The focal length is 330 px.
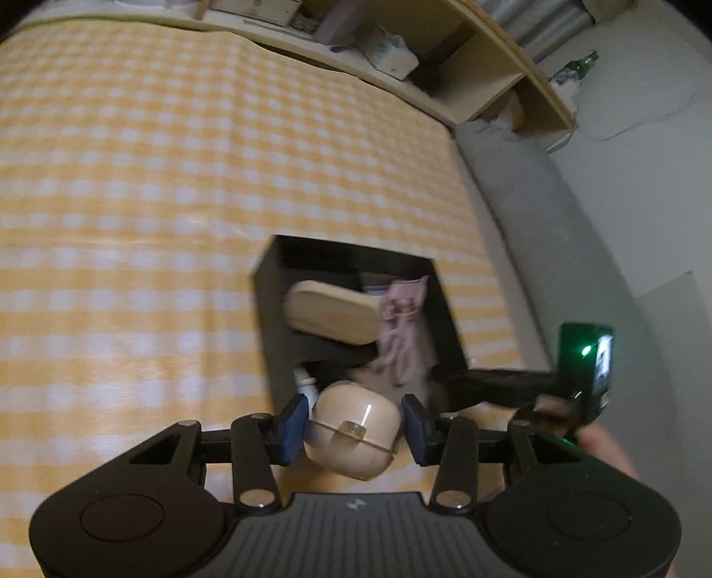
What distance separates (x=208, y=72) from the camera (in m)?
0.340

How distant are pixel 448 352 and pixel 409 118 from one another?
1.732 feet

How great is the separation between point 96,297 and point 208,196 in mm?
158

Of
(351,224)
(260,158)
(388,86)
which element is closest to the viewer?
(260,158)

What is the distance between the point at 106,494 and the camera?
0.164ft

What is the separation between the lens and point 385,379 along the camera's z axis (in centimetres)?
35.4

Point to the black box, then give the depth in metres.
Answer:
[267,320], 0.270 metres

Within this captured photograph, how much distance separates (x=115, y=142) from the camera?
9.68 inches

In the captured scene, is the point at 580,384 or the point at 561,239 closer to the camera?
the point at 580,384

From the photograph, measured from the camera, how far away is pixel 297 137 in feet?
1.343

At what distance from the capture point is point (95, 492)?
49 mm

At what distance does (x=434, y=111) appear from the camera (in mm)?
687

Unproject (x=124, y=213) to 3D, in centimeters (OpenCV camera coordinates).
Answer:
(-21.6, -10.5, 24.5)

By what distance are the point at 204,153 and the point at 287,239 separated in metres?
0.172

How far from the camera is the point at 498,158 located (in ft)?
2.175

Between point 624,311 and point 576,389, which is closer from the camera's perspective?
point 576,389

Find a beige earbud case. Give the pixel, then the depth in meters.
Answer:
(354, 429), 0.128 meters

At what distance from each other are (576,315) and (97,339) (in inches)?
30.38

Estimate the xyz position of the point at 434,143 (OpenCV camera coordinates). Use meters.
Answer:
(0.171, -0.392, 0.626)
